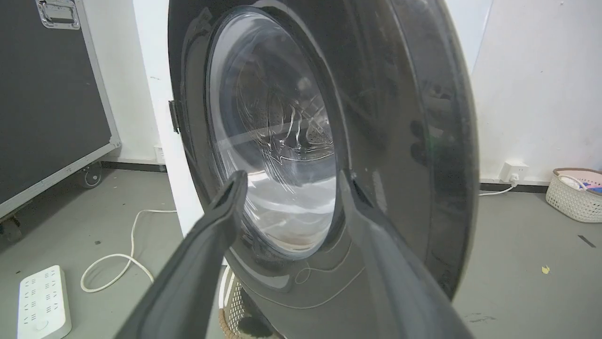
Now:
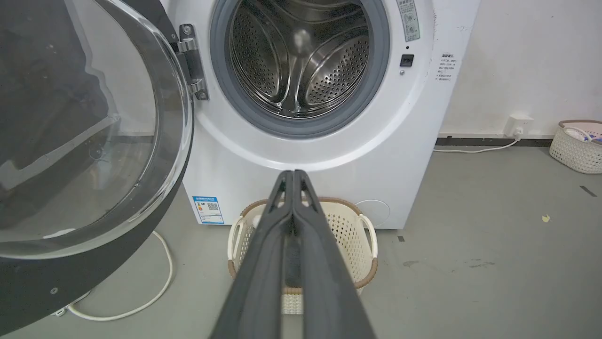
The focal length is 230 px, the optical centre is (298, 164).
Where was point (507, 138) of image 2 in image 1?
[503, 184]
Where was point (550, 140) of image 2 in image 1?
[545, 187]
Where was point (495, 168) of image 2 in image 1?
[492, 214]
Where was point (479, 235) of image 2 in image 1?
[479, 286]
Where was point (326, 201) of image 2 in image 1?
hidden
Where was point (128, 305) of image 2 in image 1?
out of view
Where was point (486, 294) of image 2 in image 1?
out of view
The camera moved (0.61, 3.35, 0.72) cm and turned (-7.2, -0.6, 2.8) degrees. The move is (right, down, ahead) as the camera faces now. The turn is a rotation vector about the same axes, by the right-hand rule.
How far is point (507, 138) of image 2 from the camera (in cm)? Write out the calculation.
Same point in image 1: (503, 184)
Lens distortion: too large to triangulate
Estimated depth ≈ 103.3 cm
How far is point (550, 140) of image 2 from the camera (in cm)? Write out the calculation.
Same point in image 1: (545, 187)
Lens distortion: too large to triangulate
Estimated depth ≈ 102.3 cm
